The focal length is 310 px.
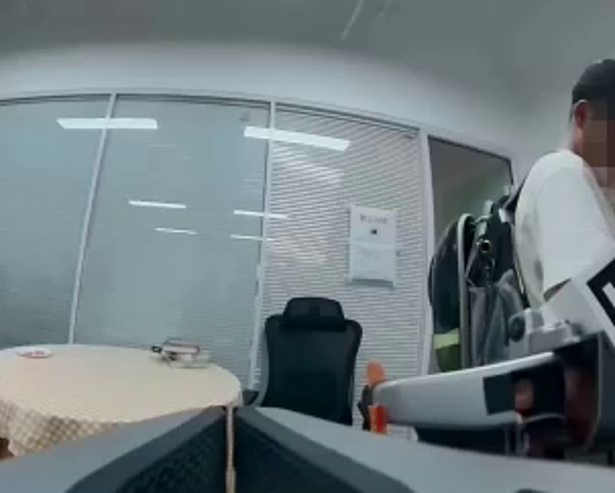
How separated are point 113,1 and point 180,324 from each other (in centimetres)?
260.7

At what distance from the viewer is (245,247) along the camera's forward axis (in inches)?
70.09

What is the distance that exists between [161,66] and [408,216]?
1978 millimetres

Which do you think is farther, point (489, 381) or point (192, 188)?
point (192, 188)

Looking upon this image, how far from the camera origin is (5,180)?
140.6cm

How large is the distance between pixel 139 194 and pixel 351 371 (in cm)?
158.6

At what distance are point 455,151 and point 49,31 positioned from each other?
3.383m

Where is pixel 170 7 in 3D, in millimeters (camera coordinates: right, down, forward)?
(-943, -1900, 1896)

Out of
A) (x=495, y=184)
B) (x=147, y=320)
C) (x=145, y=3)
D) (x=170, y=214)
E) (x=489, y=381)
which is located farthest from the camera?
(x=495, y=184)

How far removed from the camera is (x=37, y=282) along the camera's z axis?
1391 millimetres

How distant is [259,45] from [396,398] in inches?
96.76

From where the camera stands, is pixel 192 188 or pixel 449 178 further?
pixel 449 178

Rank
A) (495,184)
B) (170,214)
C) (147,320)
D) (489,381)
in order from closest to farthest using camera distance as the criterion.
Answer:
(489,381), (147,320), (170,214), (495,184)

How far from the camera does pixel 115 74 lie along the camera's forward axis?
172.4 cm

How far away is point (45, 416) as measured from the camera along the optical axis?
481 millimetres

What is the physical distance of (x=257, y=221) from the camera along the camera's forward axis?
1.827 meters

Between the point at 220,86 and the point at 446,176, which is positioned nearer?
the point at 220,86

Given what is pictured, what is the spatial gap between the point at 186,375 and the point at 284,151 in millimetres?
1451

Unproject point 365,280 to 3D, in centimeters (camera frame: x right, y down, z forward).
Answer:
(35.9, 20.4, 194.1)

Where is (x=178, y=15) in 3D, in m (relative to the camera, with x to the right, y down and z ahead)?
(-0.873, -1.801, 1.905)

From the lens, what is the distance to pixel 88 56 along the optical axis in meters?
1.686

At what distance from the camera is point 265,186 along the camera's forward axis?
1.875m

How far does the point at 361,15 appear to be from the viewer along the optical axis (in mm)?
2275
